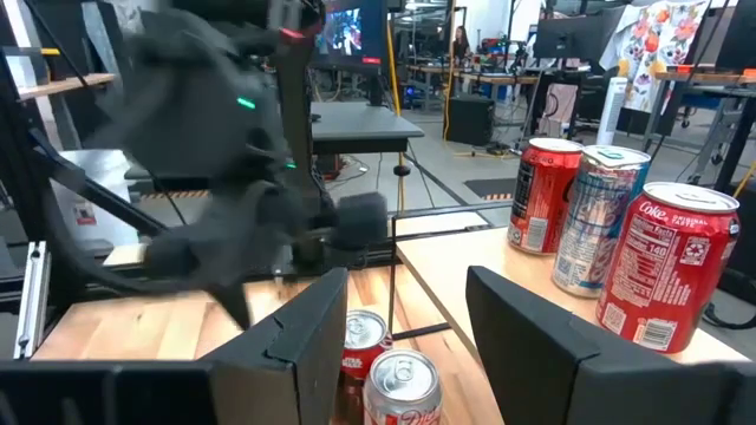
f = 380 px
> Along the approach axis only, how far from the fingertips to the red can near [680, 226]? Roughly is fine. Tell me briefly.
14 centimeters or so.
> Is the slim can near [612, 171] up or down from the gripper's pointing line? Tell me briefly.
It's down.
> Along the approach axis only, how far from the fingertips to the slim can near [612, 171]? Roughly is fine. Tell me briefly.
21 centimeters or so.
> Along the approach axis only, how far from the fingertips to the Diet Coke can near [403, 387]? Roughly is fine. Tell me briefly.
14 centimeters or so.
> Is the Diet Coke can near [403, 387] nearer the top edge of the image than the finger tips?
No.
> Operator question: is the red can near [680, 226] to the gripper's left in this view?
no
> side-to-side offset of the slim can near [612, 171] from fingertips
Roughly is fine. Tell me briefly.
19 centimeters to the right or so.
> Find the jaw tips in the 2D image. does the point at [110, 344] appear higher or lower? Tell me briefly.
In the 2D image, the point at [110, 344] appears lower than the jaw tips.
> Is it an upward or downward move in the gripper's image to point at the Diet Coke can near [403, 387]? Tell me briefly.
That's a move down.
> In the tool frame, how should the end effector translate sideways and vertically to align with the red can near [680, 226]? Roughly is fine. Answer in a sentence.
Move the gripper 19 centimeters to the right and 4 centimeters down.
